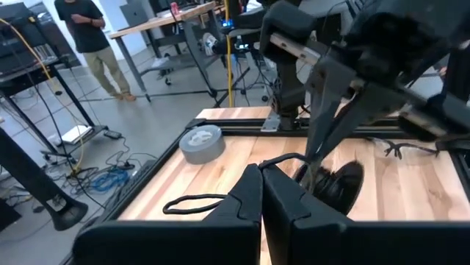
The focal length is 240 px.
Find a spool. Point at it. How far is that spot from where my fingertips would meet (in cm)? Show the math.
Where the fingertips would meet: pixel (258, 176), depth ≈ 11.0 cm
Spool: pixel (201, 143), depth ≈ 71.2 cm
Forward = object depth - fingertip depth = 71.2 - 11.0 = 60.2 cm
Right of the fingertips ≈ -11.5 cm
Down from the fingertips ≈ 0.6 cm
Straight-line distance = √(forward² + right² + down²) = √(60.2² + (-11.5)² + 0.6²) = 61.3 cm
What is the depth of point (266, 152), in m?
0.67
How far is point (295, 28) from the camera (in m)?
0.19
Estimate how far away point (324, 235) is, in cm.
4.5
